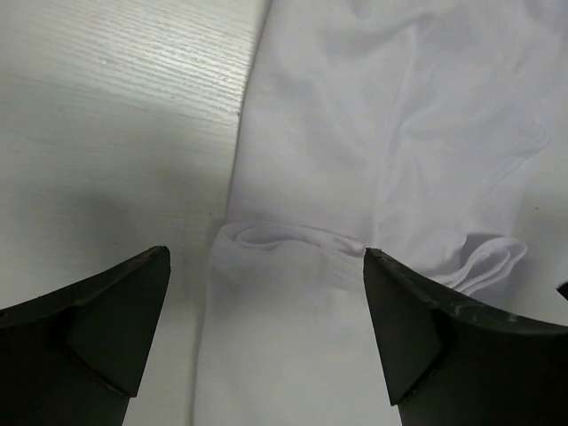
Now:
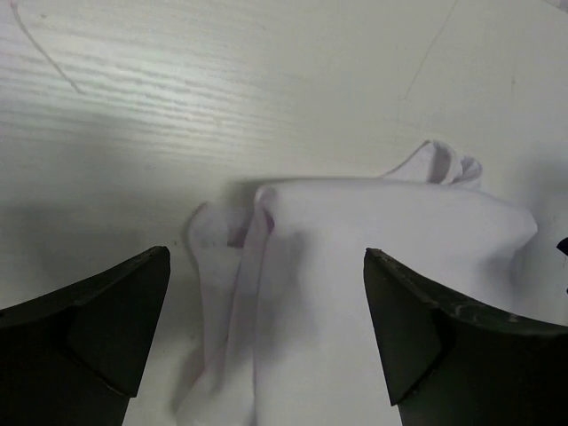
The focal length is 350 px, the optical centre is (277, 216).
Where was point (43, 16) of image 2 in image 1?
out of view
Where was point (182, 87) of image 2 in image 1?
out of view
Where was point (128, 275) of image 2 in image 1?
on the gripper
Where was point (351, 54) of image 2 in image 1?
out of view
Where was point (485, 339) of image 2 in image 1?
on the gripper
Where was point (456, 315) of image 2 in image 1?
on the gripper
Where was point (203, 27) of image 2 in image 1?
out of view
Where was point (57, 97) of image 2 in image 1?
out of view
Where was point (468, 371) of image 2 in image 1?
on the gripper
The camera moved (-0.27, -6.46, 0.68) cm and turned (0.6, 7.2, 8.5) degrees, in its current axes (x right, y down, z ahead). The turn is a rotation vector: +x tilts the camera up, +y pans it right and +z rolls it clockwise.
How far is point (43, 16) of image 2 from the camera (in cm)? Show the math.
Match in image 1: out of view, so can't triangulate
Depth ≈ 14.3 cm
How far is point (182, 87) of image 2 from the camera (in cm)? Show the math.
Match in image 1: out of view, so can't triangulate
Depth ≈ 17.3 cm
